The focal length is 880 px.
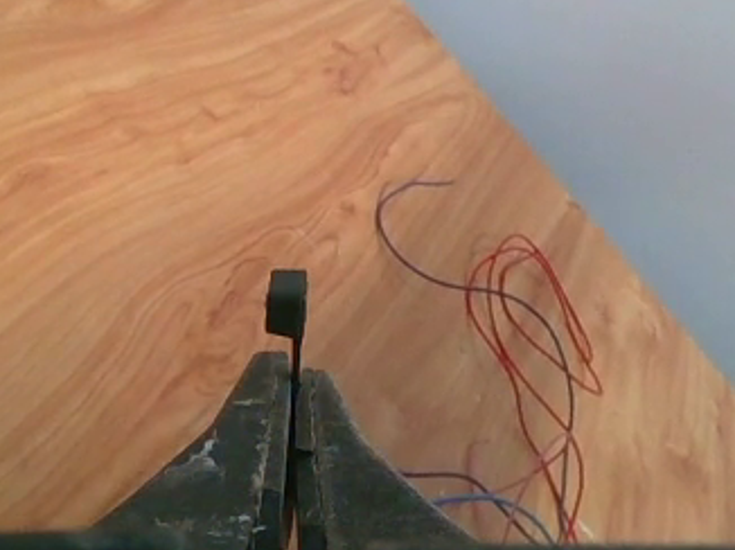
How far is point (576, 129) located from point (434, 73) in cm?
16.2

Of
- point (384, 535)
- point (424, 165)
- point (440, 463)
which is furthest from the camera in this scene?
point (424, 165)

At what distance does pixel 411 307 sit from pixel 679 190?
37.0cm

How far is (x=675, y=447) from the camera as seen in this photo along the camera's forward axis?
0.554m

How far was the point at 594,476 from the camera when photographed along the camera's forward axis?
463mm

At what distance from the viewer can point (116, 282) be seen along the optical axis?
299 millimetres

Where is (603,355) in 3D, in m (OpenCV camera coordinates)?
(0.143, 0.049, 0.553)

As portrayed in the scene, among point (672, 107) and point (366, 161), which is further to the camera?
point (672, 107)

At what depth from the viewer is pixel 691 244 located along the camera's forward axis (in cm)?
72.4

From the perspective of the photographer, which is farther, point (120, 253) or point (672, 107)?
point (672, 107)

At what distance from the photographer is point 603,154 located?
718mm

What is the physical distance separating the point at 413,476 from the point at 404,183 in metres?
0.188

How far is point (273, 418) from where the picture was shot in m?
0.115

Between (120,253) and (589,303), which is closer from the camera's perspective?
(120,253)

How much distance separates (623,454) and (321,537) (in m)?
0.454

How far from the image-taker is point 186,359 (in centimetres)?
30.4

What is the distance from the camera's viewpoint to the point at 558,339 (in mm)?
518

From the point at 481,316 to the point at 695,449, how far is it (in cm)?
20.1

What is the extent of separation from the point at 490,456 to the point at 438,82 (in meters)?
0.295

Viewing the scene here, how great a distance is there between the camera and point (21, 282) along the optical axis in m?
0.270

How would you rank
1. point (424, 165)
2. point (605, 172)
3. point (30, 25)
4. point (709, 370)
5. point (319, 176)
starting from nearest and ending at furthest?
point (30, 25)
point (319, 176)
point (424, 165)
point (709, 370)
point (605, 172)

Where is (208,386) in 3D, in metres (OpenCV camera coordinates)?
(-0.056, 0.039, 0.304)

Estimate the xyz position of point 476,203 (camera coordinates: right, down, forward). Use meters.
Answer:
(0.066, -0.043, 0.543)
